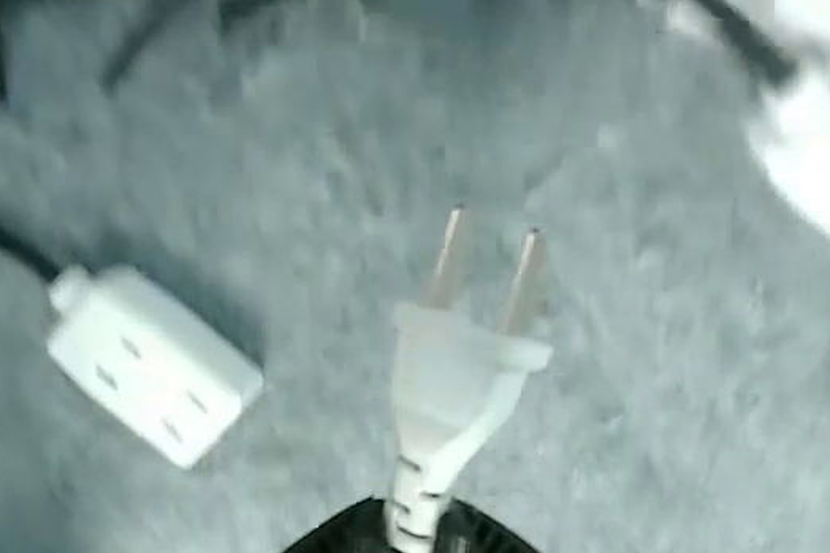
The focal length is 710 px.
Relative to the camera, the white outlet socket located at (154,362) sits at a depth of 7.8 in.
Tip to tip, the white outlet socket located at (154,362) measures about 2.4 in.
To fit around the white outlet socket located at (154,362), the fingers should spread 1.5 in.
